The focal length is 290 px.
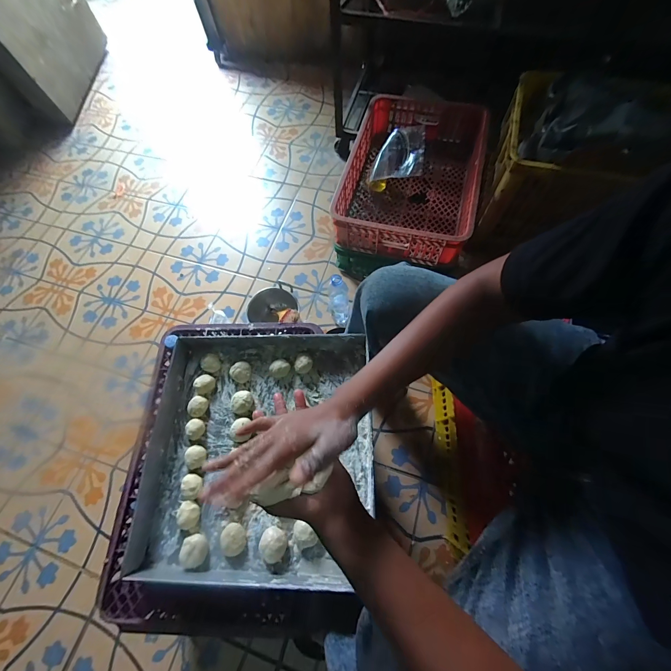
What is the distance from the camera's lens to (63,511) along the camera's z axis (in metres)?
0.858

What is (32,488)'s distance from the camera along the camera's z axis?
0.888 m

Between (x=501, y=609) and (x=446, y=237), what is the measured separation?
76.5 centimetres

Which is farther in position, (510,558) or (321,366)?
(321,366)

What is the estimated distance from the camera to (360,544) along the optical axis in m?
0.302

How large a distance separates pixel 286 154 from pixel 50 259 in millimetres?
1143

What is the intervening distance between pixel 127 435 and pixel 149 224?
90.5cm

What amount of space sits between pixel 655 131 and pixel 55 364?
6.546 feet

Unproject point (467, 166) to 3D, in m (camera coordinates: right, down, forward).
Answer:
(0.471, -0.601, 1.028)

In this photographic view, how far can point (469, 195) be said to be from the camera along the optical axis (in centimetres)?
90.5

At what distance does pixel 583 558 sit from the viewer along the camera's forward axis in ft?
1.165

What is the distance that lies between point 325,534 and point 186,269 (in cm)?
114.5

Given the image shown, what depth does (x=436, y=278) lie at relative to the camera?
463mm

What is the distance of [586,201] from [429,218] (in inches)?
16.60

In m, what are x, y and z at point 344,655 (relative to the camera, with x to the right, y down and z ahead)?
(0.013, 0.474, 0.427)

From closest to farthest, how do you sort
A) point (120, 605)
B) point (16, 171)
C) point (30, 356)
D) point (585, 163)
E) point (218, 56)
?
1. point (120, 605)
2. point (585, 163)
3. point (30, 356)
4. point (16, 171)
5. point (218, 56)

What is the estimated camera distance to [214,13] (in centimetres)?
165.9

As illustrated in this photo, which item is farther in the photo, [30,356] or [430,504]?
[30,356]

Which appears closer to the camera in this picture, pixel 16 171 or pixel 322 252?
pixel 322 252

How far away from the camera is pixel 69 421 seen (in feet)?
3.308

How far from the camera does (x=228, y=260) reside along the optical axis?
3.841 ft

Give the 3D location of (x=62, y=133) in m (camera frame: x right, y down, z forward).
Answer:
(-1.505, -1.113, 1.587)

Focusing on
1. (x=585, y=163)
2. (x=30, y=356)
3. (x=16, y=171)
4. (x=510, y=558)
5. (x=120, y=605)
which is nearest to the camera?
(x=510, y=558)
